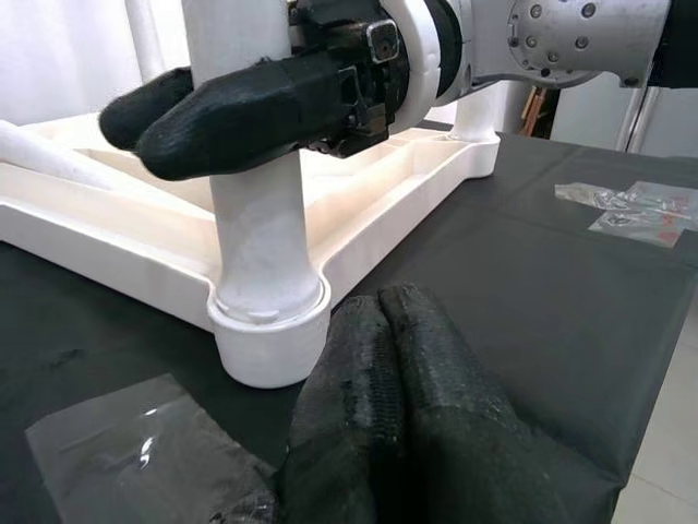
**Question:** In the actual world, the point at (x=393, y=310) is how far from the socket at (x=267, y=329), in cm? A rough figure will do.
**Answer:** 12 cm

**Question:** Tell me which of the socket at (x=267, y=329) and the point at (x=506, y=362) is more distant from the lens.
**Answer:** The point at (x=506, y=362)

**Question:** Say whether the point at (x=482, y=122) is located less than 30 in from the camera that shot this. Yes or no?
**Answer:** Yes

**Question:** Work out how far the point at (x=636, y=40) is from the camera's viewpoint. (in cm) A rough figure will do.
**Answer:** 18 cm

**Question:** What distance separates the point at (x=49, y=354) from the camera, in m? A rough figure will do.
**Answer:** 0.23 m

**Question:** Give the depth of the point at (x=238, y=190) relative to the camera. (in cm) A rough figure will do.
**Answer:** 17 cm

